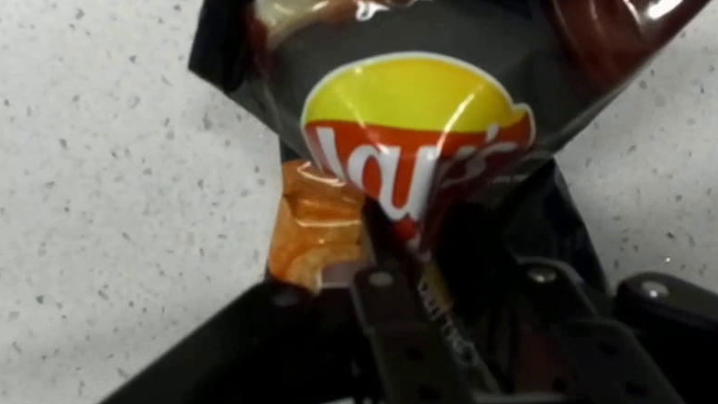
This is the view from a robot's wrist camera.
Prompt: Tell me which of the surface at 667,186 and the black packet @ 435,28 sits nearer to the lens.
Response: black packet @ 435,28

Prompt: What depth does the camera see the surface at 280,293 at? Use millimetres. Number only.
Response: 120

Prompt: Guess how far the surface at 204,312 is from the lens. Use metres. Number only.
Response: 0.22

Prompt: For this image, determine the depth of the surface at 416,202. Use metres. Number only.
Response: 0.14

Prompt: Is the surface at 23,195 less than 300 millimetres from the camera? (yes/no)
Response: yes

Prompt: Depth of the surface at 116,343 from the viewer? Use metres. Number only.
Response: 0.22

